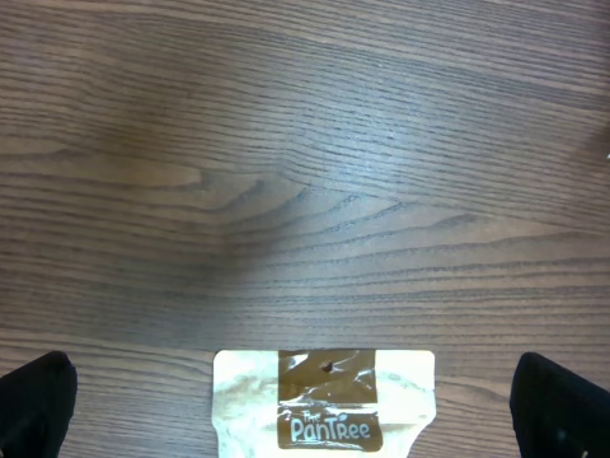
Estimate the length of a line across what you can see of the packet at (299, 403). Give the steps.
Physical span ≈ 15.7 cm
Endpoints: (212, 403), (433, 403)
Apparent span = 433 − 212 = 221 px
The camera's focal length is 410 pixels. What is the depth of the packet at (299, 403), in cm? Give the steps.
Depth = focal length × physical span ÷ apparent span = 410 × 15.7 ÷ 221 = 29.1 cm
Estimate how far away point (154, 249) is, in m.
0.268
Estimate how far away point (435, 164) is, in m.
0.273
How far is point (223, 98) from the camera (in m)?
0.255
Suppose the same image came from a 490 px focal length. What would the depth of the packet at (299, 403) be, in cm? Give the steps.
Depth = focal length × physical span ÷ apparent span = 490 × 15.7 ÷ 221 = 34.8 cm
